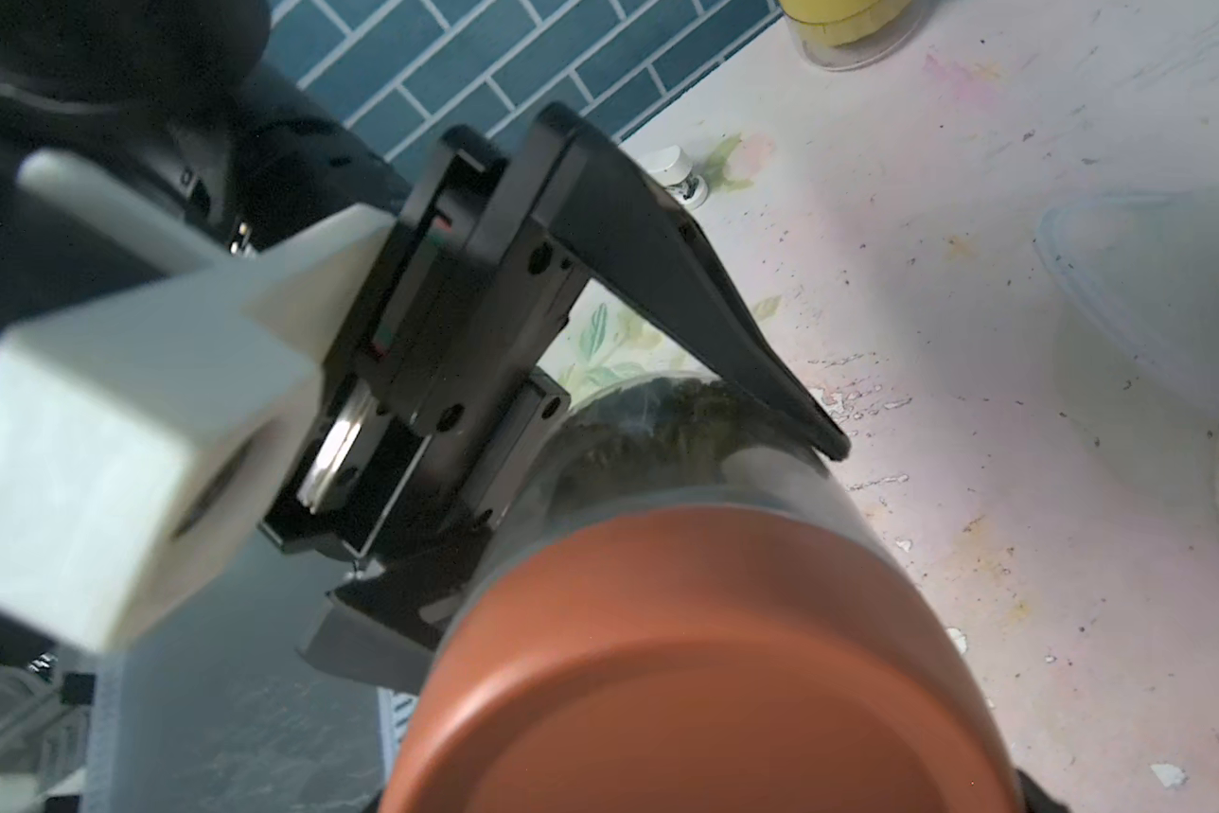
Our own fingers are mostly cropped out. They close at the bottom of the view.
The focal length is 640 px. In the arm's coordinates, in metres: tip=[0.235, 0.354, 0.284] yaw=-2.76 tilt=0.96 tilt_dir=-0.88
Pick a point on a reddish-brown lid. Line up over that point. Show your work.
Reddish-brown lid: pixel (700, 785)
Going straight down, the gripper lands at: (692, 801)
Offset right in the picture ≈ 0.011 m
Offset up in the picture ≈ 0.003 m
Picture right, in the arm's axes = (cos(yaw), sin(yaw)) = (cos(-2.76), sin(-2.76)) = (-0.928, -0.372)
Picture up, in the arm's axes = (-sin(yaw), cos(yaw)) = (0.372, -0.928)
Move = offset right × picture right + offset up × picture up = 0.011 × (-0.928, -0.372) + 0.003 × (0.372, -0.928) = (-0.009, -0.007) m
Target = tip + move = (0.235, 0.354) + (-0.009, -0.007) = (0.226, 0.347) m
Length of the move = √((-0.009)² + (-0.007)²) = 0.011 m
Lined up already (within 0.02 m)? 0.011 < 0.02, so yes
